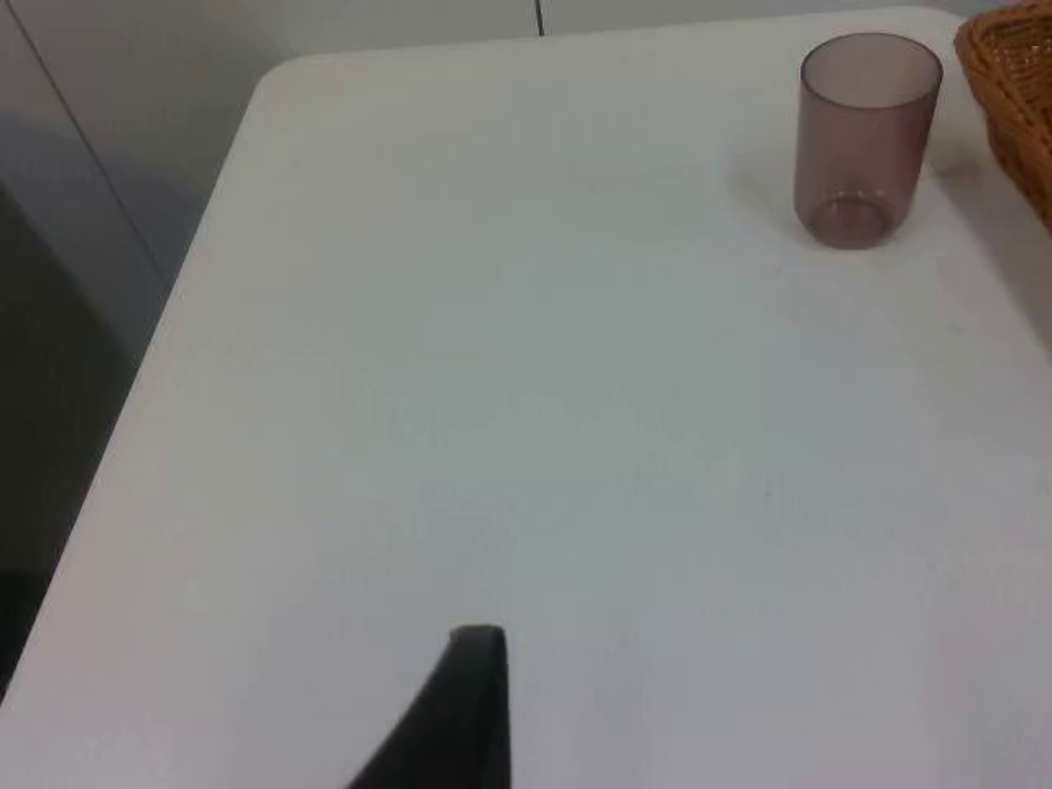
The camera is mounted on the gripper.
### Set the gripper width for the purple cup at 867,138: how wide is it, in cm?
around 6.4 centimetres

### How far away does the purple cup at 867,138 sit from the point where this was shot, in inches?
around 20.0 inches

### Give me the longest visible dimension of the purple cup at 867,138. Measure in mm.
around 111 millimetres

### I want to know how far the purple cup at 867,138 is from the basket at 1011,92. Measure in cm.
around 9.1 centimetres

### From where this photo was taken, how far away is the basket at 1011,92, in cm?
around 53.1 centimetres

